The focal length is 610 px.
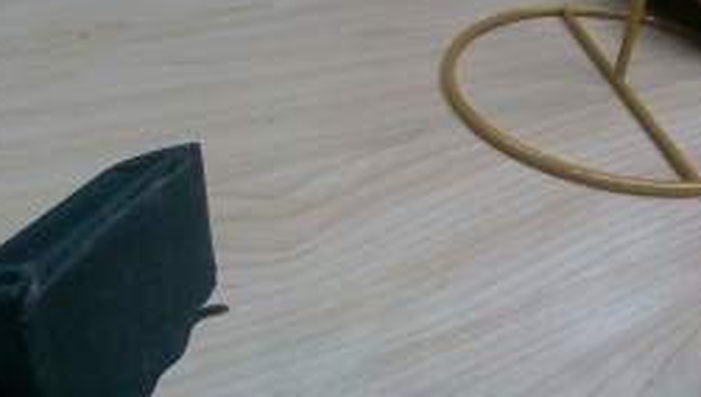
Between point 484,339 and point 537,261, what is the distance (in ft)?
0.115

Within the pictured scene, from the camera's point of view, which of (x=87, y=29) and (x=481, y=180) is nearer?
(x=481, y=180)

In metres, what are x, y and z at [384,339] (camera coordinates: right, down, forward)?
(0.010, 0.038, 0.167)

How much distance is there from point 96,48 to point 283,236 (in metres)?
0.167

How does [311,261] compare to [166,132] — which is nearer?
[311,261]

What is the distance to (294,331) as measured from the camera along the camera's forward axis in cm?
17.2

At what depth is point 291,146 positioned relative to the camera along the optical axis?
238 mm

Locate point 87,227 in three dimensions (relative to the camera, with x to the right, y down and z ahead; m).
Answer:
(-0.028, 0.003, 0.072)

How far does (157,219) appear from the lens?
81 millimetres

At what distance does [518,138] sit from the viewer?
0.771 feet

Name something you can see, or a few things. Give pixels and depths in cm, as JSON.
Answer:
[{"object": "stand", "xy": [629, 96], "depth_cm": 25.0}]

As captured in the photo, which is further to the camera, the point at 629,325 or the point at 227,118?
the point at 227,118

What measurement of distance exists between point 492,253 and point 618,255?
0.040 m

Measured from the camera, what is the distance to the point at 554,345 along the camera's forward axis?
6.35 inches

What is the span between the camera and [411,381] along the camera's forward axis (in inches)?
6.17

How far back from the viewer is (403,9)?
33.3 centimetres

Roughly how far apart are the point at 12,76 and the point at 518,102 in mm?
223

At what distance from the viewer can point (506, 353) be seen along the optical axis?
0.527 feet
